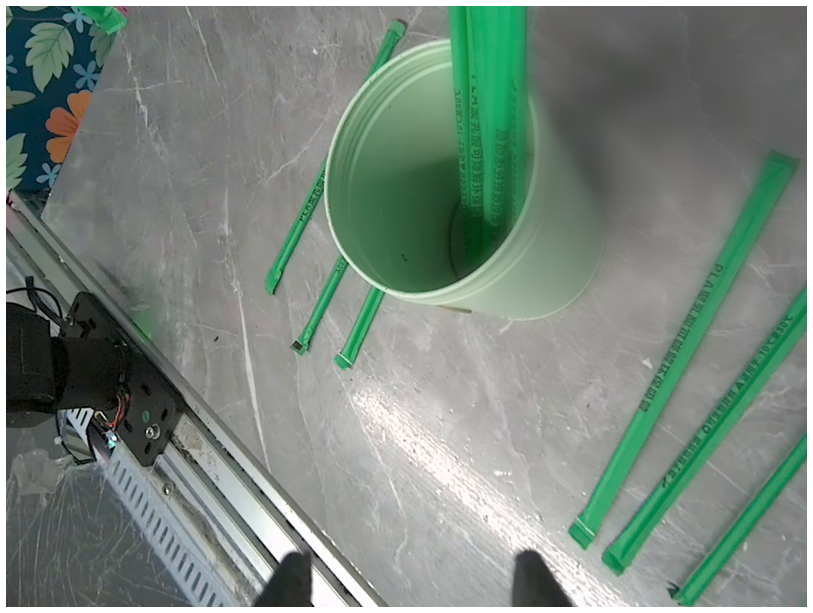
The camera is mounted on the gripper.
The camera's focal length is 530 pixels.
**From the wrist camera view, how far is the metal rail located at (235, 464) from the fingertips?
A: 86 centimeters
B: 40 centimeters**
B

